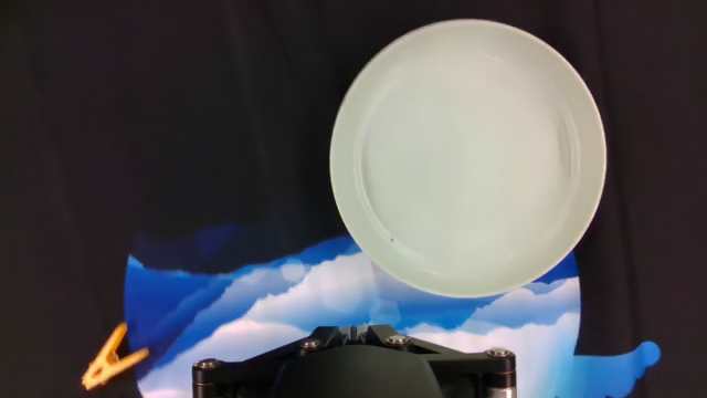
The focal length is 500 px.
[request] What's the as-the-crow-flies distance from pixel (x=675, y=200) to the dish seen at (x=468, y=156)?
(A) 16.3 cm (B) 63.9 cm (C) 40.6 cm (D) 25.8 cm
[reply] (A) 16.3 cm
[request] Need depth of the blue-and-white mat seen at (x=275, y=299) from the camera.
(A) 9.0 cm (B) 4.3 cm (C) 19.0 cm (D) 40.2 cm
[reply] (D) 40.2 cm
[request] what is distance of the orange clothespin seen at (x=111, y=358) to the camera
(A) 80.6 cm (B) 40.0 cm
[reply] (B) 40.0 cm
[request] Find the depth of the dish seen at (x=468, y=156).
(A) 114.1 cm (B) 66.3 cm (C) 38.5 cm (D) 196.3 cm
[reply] (C) 38.5 cm
